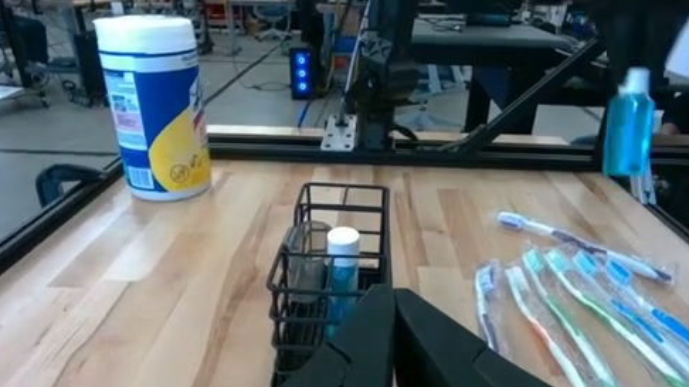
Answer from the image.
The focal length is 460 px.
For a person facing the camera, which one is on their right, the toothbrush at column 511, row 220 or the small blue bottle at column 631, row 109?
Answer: the toothbrush
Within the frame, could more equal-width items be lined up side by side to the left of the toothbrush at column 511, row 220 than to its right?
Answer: yes
